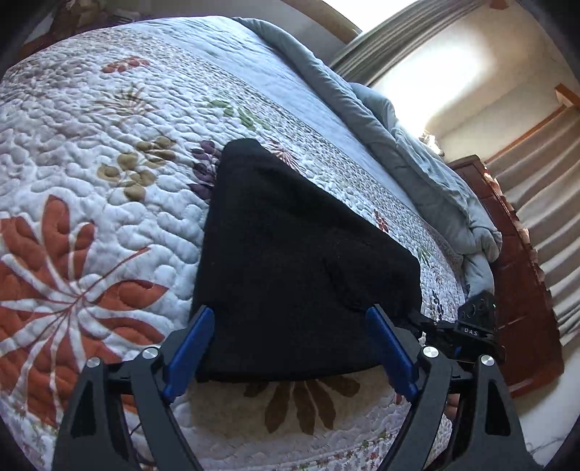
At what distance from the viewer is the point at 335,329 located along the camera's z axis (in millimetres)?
170

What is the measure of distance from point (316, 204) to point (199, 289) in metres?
0.149

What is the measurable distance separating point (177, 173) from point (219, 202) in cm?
6.3

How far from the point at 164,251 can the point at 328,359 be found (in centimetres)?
14.6

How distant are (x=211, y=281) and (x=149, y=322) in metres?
0.052

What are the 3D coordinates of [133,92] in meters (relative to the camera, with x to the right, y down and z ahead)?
(-0.200, -0.198, 0.177)

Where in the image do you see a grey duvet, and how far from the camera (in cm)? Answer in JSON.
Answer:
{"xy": [417, 163], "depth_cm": 76.1}

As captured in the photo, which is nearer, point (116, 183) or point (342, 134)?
point (116, 183)

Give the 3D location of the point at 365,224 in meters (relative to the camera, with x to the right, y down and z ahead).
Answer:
(0.098, -0.029, 0.275)

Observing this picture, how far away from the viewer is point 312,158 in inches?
16.12

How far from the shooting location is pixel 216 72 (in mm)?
352

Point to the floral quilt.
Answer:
(91,181)

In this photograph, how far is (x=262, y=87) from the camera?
1.574 feet

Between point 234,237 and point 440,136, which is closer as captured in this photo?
point 234,237

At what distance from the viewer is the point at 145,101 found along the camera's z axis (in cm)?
18.5

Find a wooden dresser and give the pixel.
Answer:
(518, 272)

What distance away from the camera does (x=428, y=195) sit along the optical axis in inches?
30.60

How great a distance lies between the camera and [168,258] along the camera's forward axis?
14.5 cm

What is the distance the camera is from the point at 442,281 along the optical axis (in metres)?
0.617

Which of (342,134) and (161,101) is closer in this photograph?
(161,101)
